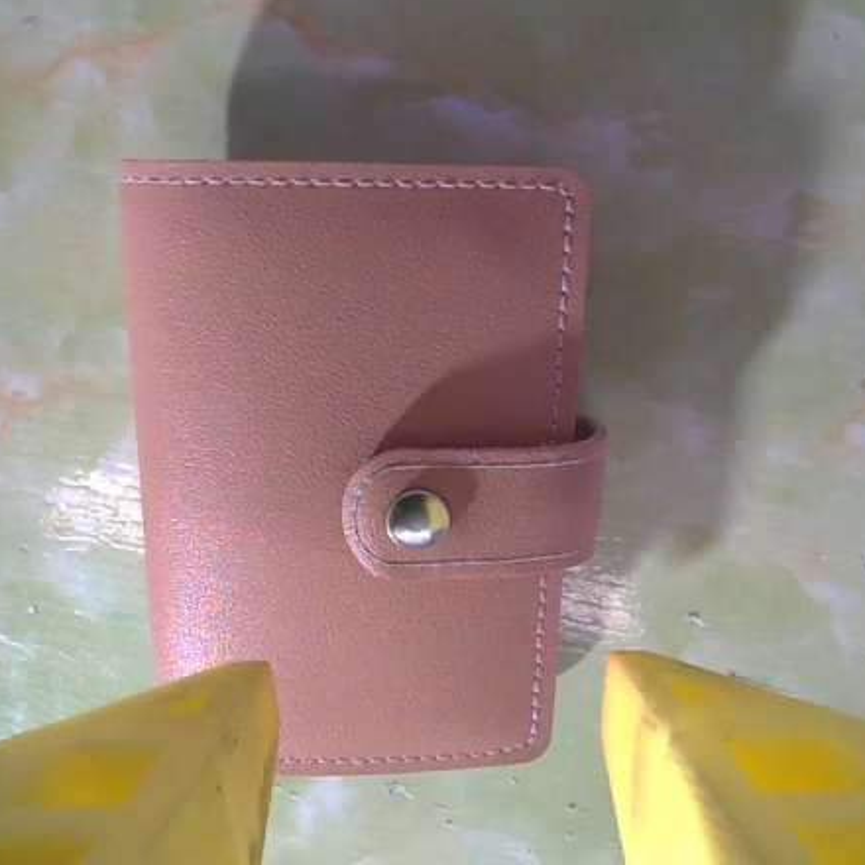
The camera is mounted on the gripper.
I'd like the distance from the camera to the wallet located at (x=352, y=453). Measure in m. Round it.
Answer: 0.12 m
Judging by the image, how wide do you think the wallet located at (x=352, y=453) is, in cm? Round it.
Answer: 7 cm
